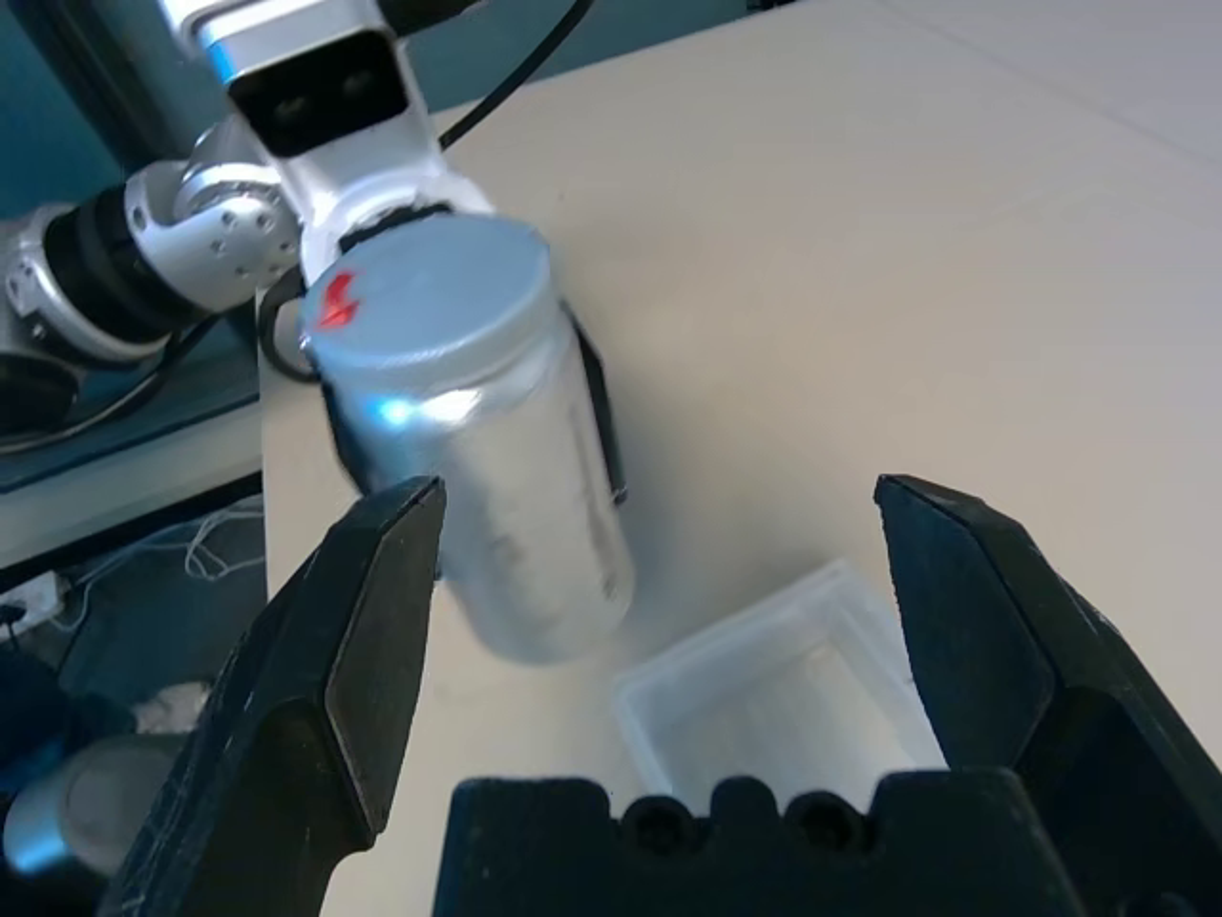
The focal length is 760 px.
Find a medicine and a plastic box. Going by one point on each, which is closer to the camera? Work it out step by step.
Medicine: pixel (440, 335), depth ≈ 14.2 cm
Plastic box: pixel (791, 696), depth ≈ 27.3 cm
Depths: 14.2 < 27.3
Answer: medicine
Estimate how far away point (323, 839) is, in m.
0.080
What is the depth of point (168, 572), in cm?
123.0
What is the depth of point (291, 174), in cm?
22.6
